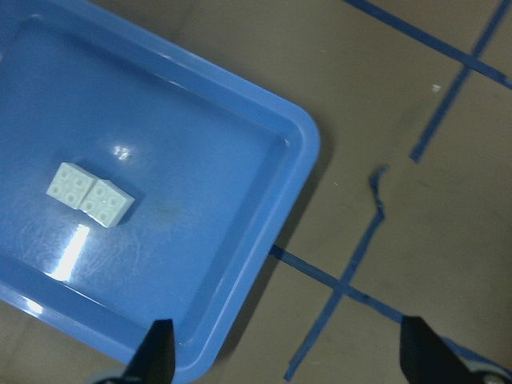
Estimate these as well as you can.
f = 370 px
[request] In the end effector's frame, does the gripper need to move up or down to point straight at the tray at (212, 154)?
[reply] up
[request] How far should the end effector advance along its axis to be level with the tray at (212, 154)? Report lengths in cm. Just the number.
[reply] 20.5
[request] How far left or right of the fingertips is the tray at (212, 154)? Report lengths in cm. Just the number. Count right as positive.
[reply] -5.6
